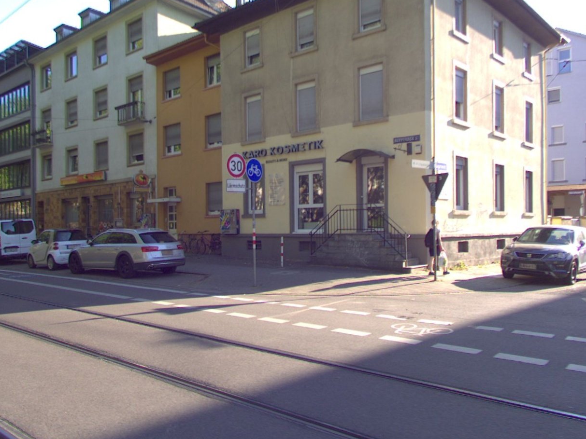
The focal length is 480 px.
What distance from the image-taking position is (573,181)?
1300 inches

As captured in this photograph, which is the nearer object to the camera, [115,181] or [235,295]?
[235,295]

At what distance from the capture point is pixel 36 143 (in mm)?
32860

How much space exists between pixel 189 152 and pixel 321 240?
919 centimetres

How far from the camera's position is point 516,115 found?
20798 mm

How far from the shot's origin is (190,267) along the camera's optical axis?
16.2m

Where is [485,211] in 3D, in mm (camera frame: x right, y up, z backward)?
(7093, 304, -18333)

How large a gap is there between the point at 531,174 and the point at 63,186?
2735 cm

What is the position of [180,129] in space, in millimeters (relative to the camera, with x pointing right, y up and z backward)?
(-5573, 4361, -23523)

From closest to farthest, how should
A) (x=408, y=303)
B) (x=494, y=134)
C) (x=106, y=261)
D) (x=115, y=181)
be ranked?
(x=408, y=303), (x=106, y=261), (x=494, y=134), (x=115, y=181)

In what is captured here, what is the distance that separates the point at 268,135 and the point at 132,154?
11035mm

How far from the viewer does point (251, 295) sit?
10457 millimetres

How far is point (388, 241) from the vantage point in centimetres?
1522

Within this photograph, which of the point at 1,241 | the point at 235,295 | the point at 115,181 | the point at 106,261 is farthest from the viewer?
the point at 115,181

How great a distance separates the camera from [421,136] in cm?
1524

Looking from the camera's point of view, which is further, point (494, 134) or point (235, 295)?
point (494, 134)

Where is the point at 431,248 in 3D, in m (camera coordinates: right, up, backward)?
(3.97, -0.81, -14.20)

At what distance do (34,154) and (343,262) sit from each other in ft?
91.6

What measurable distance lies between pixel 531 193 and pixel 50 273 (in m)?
20.2

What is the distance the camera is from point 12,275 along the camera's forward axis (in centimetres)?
1558

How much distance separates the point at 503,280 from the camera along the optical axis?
13.3 meters

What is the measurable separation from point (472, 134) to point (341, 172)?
4.96 m
